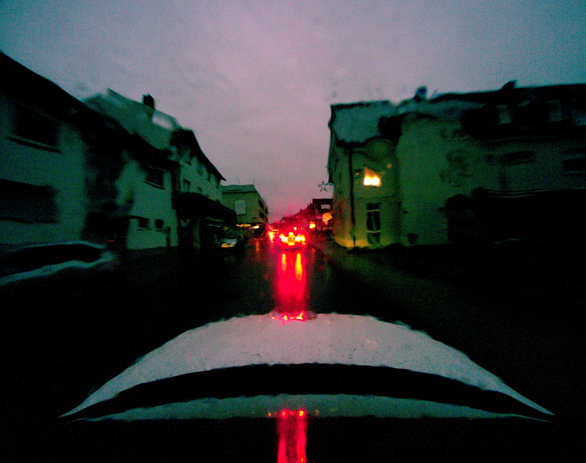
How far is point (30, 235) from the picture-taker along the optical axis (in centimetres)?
801

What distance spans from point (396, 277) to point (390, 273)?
21.5 inches

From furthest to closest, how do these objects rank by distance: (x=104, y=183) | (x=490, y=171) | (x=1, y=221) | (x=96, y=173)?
(x=490, y=171) > (x=104, y=183) > (x=96, y=173) > (x=1, y=221)

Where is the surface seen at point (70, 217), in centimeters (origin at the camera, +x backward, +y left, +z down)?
(-945, 975, -56)

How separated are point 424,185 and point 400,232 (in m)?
3.04

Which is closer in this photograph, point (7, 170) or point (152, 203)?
point (7, 170)

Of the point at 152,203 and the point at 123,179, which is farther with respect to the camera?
the point at 152,203

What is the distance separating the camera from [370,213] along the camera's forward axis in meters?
14.3

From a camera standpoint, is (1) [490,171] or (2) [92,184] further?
(1) [490,171]

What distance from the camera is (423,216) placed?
13.1m

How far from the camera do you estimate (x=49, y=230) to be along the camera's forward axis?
861 centimetres

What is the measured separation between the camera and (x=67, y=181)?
9.34 meters

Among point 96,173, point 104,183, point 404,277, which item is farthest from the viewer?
point 104,183

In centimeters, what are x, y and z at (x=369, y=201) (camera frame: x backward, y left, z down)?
(-1391, -459, -179)

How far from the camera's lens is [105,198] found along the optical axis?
11.3m

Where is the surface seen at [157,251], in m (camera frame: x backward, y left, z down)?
(-15.13, 9.66, 1.42)

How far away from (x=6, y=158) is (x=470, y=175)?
2112 cm

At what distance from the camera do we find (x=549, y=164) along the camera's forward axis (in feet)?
42.6

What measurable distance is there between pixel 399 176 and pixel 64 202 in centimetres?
1665

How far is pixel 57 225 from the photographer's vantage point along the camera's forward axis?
8912 millimetres

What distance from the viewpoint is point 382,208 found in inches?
544

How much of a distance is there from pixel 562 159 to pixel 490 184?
4129 mm

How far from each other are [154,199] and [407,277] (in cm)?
1602
